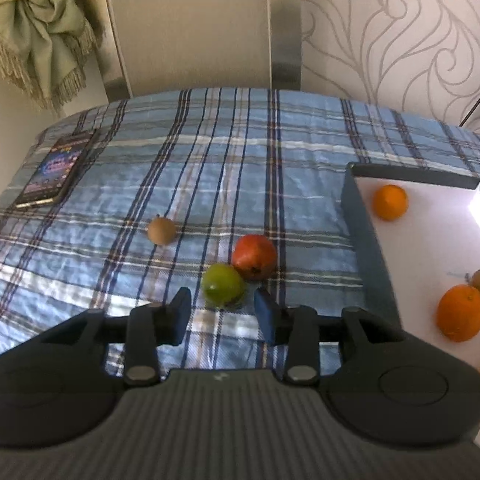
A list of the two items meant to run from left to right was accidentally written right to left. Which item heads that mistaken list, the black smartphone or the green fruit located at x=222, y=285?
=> the green fruit
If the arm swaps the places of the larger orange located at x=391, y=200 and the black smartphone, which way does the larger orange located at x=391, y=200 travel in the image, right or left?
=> left
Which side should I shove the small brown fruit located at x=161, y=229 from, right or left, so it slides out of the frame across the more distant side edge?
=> left
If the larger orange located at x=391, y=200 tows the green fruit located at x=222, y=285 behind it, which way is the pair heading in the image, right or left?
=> right
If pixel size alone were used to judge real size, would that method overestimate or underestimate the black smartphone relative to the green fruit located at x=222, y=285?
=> underestimate
